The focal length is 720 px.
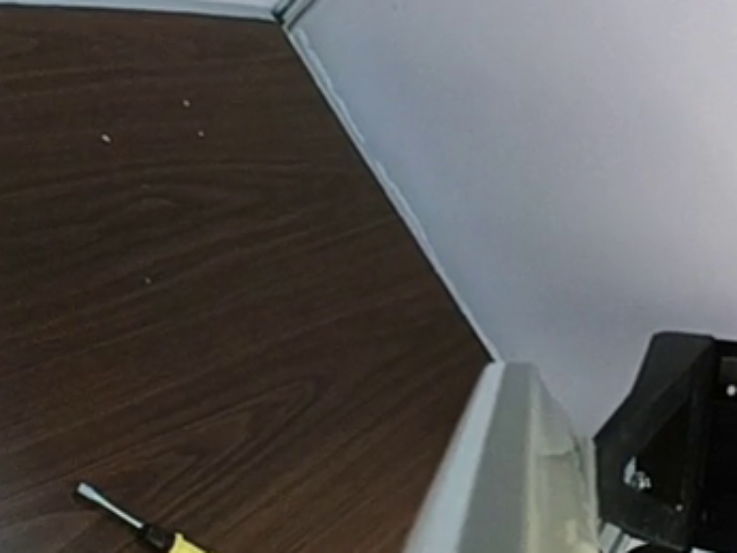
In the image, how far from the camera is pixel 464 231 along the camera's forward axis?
83.6 centimetres

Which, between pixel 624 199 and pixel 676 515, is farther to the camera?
pixel 624 199

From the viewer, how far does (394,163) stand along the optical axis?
0.873 m

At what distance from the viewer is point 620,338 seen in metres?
0.753

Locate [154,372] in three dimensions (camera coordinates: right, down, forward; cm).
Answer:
(-15.3, 6.7, 49.7)

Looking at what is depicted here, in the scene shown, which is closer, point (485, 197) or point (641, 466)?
point (641, 466)

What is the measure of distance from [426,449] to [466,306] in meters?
0.232

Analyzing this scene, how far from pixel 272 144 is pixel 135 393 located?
1.101 ft

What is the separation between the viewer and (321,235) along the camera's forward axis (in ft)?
2.317

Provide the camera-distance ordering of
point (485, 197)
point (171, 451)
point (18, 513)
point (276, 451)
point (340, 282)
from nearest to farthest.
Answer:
point (18, 513)
point (171, 451)
point (276, 451)
point (340, 282)
point (485, 197)

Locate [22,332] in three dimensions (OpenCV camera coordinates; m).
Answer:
(-0.231, 0.035, 0.444)

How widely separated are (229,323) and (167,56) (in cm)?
29.7

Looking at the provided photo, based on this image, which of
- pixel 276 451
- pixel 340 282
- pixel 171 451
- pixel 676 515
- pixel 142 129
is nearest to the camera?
pixel 676 515

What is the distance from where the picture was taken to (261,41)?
818 millimetres

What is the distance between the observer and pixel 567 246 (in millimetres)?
769

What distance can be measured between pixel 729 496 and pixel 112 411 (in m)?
0.389

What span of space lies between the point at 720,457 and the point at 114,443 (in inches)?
14.77

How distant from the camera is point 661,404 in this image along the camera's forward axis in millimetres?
169

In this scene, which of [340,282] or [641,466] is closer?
[641,466]

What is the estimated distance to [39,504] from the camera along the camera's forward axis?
39.0 cm

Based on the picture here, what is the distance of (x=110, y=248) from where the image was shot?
52.8 cm

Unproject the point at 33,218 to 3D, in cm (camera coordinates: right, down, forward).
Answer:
(-24.8, -4.2, 49.3)

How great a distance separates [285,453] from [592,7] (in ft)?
1.772
